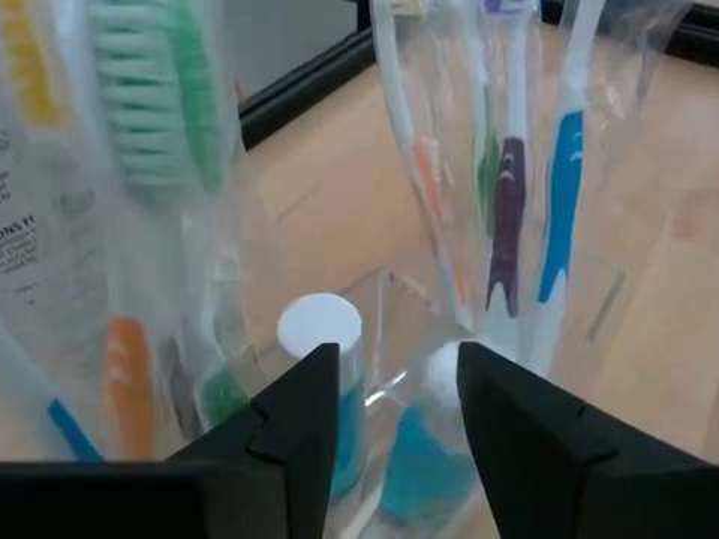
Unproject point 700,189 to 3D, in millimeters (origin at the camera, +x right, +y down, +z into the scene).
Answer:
(214, -50, 305)

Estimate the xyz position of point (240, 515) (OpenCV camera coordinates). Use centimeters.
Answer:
(-1.1, 2.2, 4.3)

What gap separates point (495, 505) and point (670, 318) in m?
0.204

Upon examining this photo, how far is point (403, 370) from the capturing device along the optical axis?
8.76 inches

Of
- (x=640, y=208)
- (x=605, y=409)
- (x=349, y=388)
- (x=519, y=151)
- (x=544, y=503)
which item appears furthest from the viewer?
(x=640, y=208)

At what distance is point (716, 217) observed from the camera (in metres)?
0.289

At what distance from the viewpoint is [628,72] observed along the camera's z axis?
1.311 ft

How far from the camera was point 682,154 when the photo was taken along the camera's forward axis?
0.328 meters

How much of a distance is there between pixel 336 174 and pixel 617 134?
20.2 cm

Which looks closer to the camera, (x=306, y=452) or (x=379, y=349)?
(x=306, y=452)

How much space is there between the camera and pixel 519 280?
15.7 centimetres

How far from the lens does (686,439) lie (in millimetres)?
202

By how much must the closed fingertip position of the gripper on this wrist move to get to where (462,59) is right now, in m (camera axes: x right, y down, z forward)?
(0.023, -0.085, 0.040)

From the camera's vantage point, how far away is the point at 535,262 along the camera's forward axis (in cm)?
15.7

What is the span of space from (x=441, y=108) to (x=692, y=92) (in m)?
0.338

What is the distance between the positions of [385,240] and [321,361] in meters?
0.187

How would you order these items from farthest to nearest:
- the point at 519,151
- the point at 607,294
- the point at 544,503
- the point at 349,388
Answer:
the point at 607,294 → the point at 519,151 → the point at 349,388 → the point at 544,503

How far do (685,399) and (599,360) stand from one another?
3.7cm

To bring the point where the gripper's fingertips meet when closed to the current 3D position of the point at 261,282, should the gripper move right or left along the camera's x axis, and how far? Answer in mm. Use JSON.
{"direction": "left", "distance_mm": 60}

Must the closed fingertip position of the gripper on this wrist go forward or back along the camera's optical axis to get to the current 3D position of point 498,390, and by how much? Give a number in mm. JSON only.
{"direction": "back", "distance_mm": 27}

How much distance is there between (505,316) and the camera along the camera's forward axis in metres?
0.161

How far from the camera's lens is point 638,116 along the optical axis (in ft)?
1.179

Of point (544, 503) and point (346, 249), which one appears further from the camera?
point (346, 249)

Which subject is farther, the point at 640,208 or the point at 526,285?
the point at 640,208

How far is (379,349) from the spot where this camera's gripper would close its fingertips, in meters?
0.122

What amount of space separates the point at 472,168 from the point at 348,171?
16.6cm

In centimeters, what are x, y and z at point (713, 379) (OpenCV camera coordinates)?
(16.1, 5.0, 22.0)
